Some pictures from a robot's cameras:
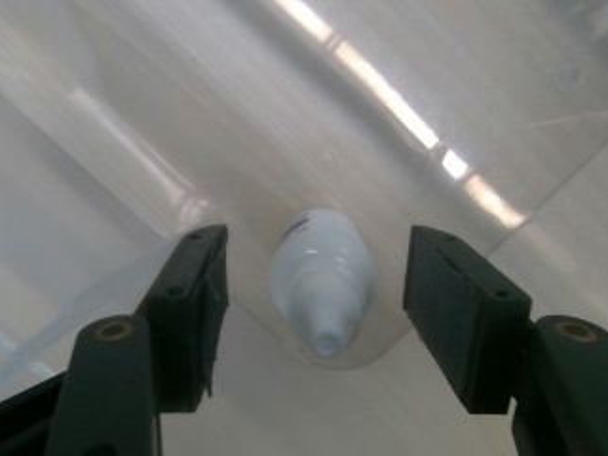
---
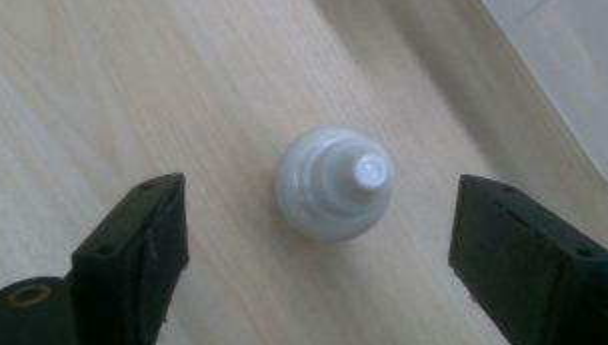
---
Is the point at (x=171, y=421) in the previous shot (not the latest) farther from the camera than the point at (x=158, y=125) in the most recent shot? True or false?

true

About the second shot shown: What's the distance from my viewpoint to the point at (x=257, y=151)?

0.160 m

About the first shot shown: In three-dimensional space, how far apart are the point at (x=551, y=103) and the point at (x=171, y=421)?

0.205 m

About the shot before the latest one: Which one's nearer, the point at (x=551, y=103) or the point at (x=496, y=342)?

the point at (x=496, y=342)

